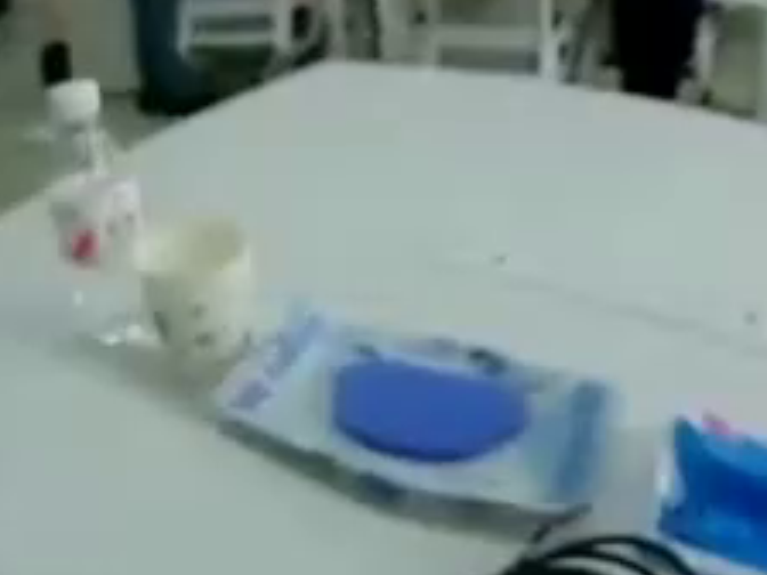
**Question:** what length is the blue disc at <416, 412>
Use centimeters.
**Answer:** close to 10.2 centimetres

